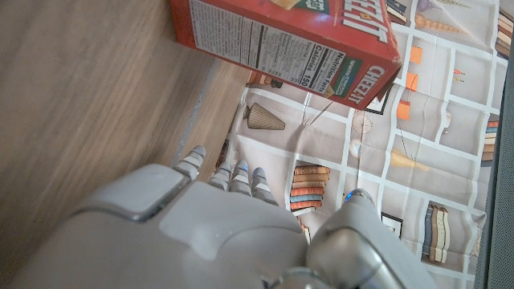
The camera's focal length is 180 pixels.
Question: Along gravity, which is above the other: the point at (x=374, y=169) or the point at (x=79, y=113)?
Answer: point at (x=374, y=169)

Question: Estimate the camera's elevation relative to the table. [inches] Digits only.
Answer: 4.4

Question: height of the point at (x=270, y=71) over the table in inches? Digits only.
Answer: 3.7

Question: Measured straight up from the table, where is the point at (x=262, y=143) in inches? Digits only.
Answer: 4.1

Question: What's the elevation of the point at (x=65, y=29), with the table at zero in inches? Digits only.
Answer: 0.0

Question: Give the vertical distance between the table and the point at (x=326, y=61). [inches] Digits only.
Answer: 5.4

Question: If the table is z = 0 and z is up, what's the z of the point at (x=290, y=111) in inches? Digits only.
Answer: 6.2

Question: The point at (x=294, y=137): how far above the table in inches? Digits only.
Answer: 7.6

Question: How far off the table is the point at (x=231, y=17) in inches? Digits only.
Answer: 2.2

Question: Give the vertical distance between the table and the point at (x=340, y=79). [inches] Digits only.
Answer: 6.1

